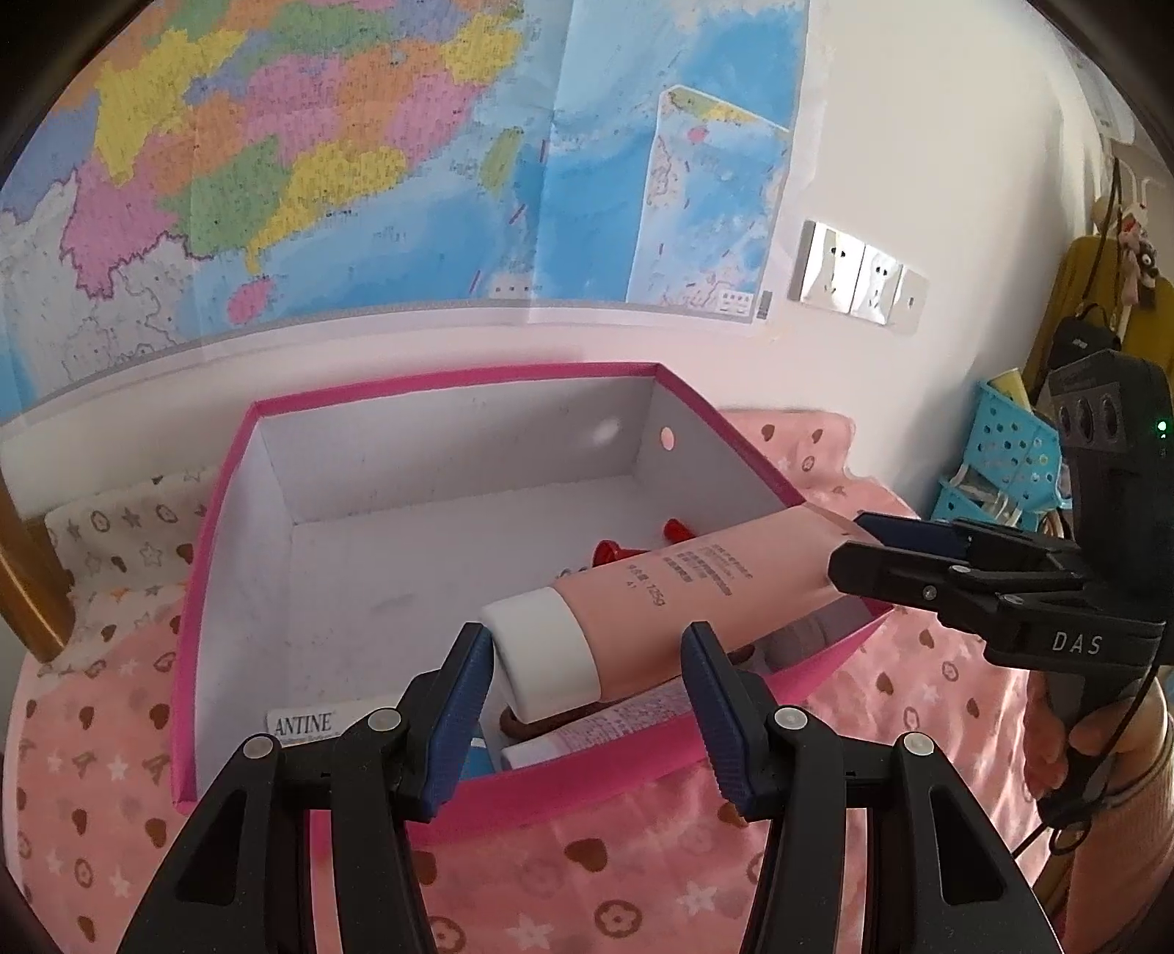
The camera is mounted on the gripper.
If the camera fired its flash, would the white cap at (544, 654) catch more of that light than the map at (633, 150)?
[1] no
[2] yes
2
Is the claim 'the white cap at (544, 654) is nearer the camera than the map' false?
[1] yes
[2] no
2
